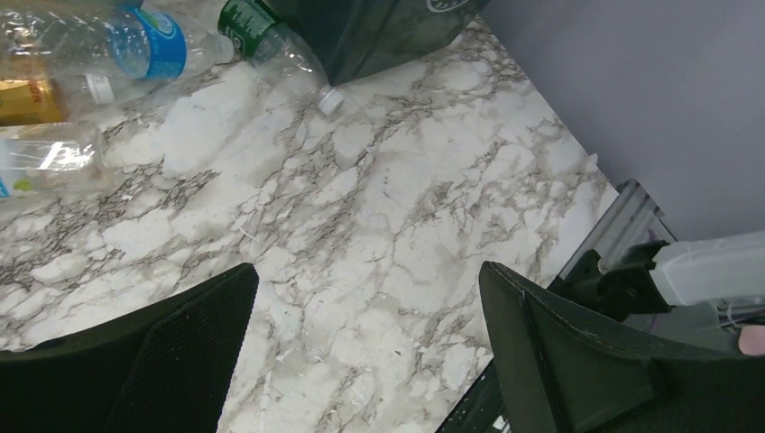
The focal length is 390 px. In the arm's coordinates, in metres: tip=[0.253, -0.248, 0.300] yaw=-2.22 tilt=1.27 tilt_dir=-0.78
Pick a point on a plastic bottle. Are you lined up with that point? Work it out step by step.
Plastic bottle: pixel (62, 40)
Going straight down, the gripper lands at: (266, 333)
Error right in the image ≈ -0.208 m
Error up in the image ≈ 0.235 m
Image right, in the arm's axes = (cos(yaw), sin(yaw)) = (cos(-2.22), sin(-2.22)) = (-0.605, -0.797)
Image up, in the arm's axes = (-sin(yaw), cos(yaw)) = (0.797, -0.605)
Move = error right × image right + error up × image up = -0.208 × (-0.605, -0.797) + 0.235 × (0.797, -0.605) = (0.313, 0.024) m
Target = tip + move = (0.253, -0.248) + (0.313, 0.024) = (0.566, -0.224) m
Length of the move = √(0.313² + 0.024²) = 0.314 m
Lined up (within 0.02 m)? 0.314 ≥ 0.02, so no
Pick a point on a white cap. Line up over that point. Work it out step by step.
White cap: pixel (330, 96)
Going straight down, the gripper lands at: (266, 333)
Error right in the image ≈ 0.041 m
Error up in the image ≈ 0.275 m
Image right, in the arm's axes = (cos(yaw), sin(yaw)) = (cos(-2.22), sin(-2.22)) = (-0.605, -0.797)
Image up, in the arm's axes = (-sin(yaw), cos(yaw)) = (0.797, -0.605)
Move = error right × image right + error up × image up = 0.041 × (-0.605, -0.797) + 0.275 × (0.797, -0.605) = (0.194, -0.199) m
Target = tip + move = (0.253, -0.248) + (0.194, -0.199) = (0.447, -0.447) m
Length of the move = √(0.194² + (-0.199)²) = 0.278 m
Lined up before the move (within 0.02 m)? 0.278 ≥ 0.02, so no
